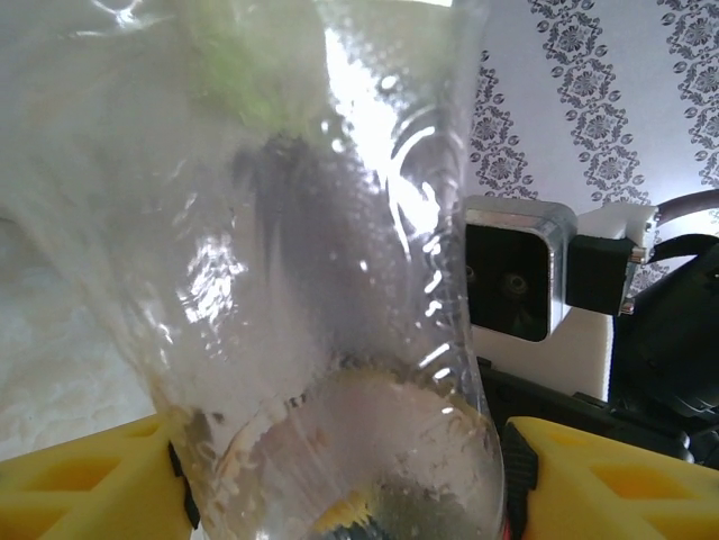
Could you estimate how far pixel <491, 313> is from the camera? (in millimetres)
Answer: 150 mm
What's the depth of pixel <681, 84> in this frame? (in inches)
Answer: 22.1 in
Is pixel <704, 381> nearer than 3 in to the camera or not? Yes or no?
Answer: no
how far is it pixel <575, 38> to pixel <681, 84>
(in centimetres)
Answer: 14.7 cm
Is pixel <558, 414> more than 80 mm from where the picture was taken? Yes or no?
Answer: yes
